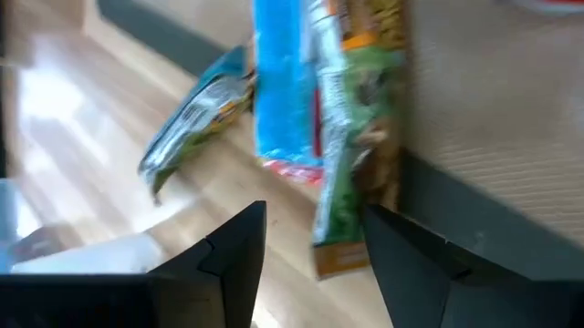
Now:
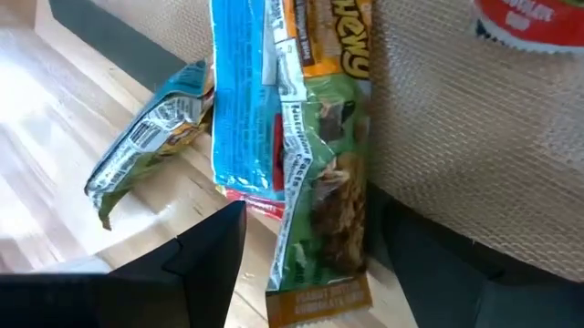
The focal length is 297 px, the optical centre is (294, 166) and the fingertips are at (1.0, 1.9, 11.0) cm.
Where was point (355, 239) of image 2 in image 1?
[390, 195]
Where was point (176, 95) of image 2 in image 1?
[222, 76]
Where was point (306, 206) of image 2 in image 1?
[345, 166]
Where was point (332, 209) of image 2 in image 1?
[369, 167]
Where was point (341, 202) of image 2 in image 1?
[378, 160]
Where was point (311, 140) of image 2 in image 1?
[350, 106]
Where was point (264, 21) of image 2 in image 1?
[303, 3]
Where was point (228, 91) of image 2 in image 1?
[271, 69]
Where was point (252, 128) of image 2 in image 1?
[293, 101]
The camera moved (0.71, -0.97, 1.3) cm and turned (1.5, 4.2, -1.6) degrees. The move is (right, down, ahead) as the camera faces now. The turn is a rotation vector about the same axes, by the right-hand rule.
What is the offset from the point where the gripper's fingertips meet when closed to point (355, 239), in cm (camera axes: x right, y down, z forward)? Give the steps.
Same point in image 1: (390, 195)
Lens distortion: small
Without the rotation = (390, 195) rotated by (-1.5, -4.2, 1.6) degrees = (366, 205)
Parallax in y = 205 - 239 = -34 px
Pixels from centre = 205 - 166 = 39 px
Depth = (focal length * move down - pixels from centre * move ahead) / parallax = (297 * (-0.97) - 39 * 1.3) / (-34) = (-288.09 - 50.7) / (-34) = -338.79 / (-34) = 10.0 cm
Right of the camera = (x - centre x) * depth / focal length = (355 - 294) * 10.0 / 297 = 2.1 cm
Down from the camera = (y - centre y) * depth / focal length = (239 - 166) * 10.0 / 297 = 2.5 cm
Offset = (right, down, depth) - fingertips = (2.1, 2.5, 10.0) - (1.0, 1.9, 11.0) = (1.1, 0.6, -1.0) cm
If I closed now, would that point be between the fingertips? yes
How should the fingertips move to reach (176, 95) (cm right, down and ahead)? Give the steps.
Same point in image 1: (222, 76)
Lens distortion: small
Without the rotation = (222, 76) rotated by (-1.5, -4.2, 1.6) degrees = (202, 80)
Parallax in x = 202 - 176 = 26 px
Pixels from centre = 202 - 294 = -92 px
Depth = (focal length * move right - pixels from centre * move ahead) / parallax = (297 * 0.71 - (-92) * 1.3) / 26 = (210.87 - (-119.6)) / 26 = 330.47 / 26 = 12.7 cm
Right of the camera = (x - centre x) * depth / focal length = (176 - 294) * 12.7 / 297 = -5.0 cm
Down from the camera = (y - centre y) * depth / focal length = (95 - 166) * 12.7 / 297 = -3.0 cm
Offset = (right, down, depth) - fingertips = (-5.0, -3.0, 12.7) - (1.0, 1.9, 11.0) = (-6.0, -4.9, 1.7) cm
If I closed now, would that point be between the fingertips? no
